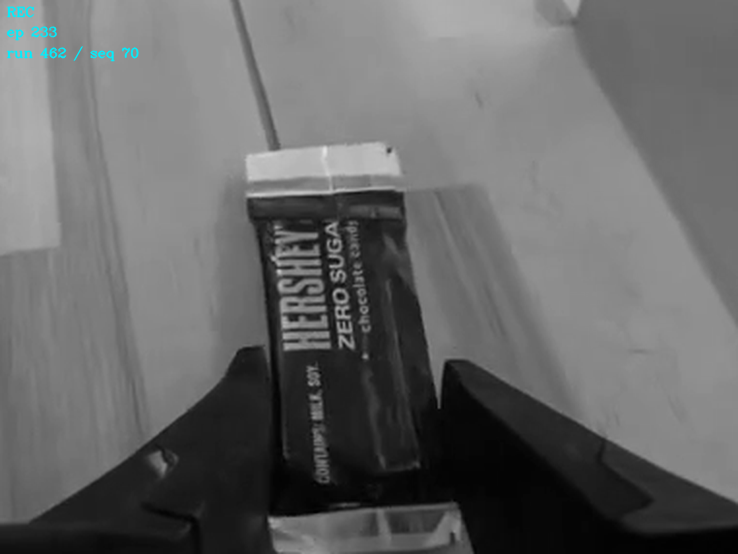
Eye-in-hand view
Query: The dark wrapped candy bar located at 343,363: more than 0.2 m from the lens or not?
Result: No
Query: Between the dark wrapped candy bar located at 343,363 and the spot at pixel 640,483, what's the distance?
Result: 0.049 m
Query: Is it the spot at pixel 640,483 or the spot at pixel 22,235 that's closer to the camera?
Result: The spot at pixel 640,483
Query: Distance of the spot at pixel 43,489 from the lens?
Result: 0.094 m
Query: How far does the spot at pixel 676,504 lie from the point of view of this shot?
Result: 0.064 m
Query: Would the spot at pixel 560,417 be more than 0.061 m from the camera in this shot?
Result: Yes
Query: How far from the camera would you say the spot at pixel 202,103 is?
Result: 0.135 m
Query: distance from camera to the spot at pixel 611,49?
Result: 0.153 m
